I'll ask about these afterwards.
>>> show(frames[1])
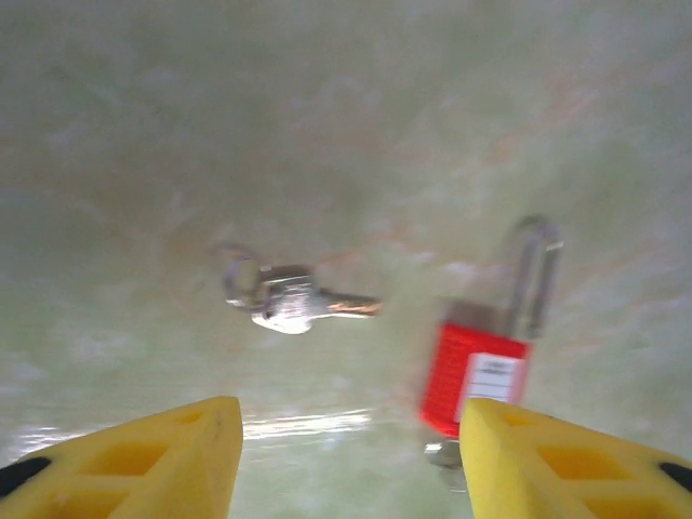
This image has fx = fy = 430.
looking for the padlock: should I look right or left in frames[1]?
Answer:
right
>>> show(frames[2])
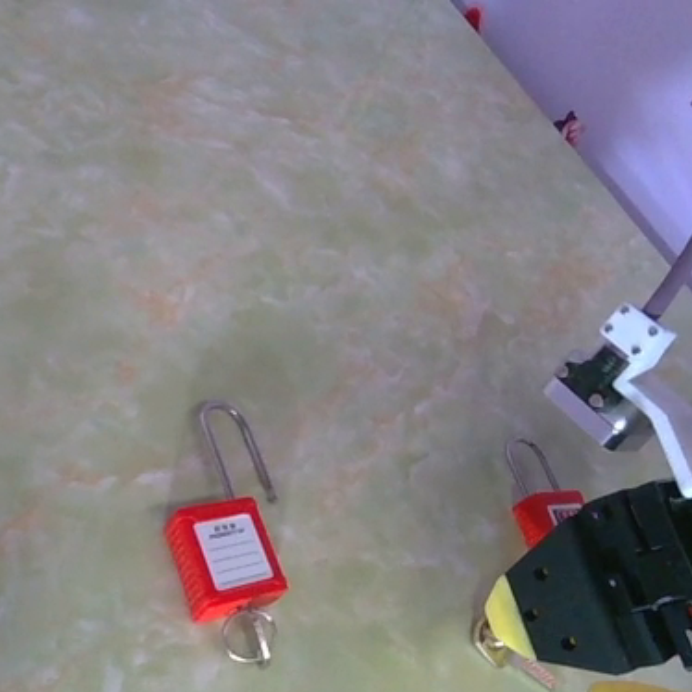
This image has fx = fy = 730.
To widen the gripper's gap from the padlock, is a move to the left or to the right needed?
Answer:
right
